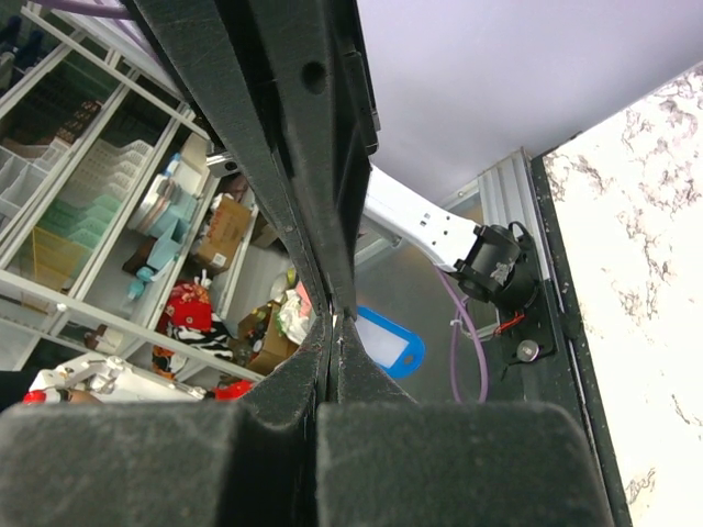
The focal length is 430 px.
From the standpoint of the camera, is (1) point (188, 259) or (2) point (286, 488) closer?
(2) point (286, 488)

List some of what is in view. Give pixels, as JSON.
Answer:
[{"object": "small blue-tagged metal keyring", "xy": [385, 340]}]

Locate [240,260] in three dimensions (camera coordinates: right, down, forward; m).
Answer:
(-0.641, -0.028, 2.417)

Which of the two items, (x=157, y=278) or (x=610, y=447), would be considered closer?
(x=610, y=447)

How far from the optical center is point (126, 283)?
91.07 inches

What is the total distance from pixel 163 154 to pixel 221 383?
1.35 meters

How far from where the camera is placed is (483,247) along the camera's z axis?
525mm

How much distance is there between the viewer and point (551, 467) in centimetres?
3.0

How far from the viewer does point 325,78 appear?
0.13m

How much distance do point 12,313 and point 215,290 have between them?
3.022 ft

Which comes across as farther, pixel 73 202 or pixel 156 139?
pixel 156 139

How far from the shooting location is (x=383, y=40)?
634mm

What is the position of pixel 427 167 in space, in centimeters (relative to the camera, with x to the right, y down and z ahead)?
(14.0, -18.8, 82.4)

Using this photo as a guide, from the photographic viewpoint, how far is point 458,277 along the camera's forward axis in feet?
1.77

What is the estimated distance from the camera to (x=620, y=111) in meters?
0.64

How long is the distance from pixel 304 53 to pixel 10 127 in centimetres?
255.6

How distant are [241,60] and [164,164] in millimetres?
2692

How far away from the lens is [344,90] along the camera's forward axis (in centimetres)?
16.5
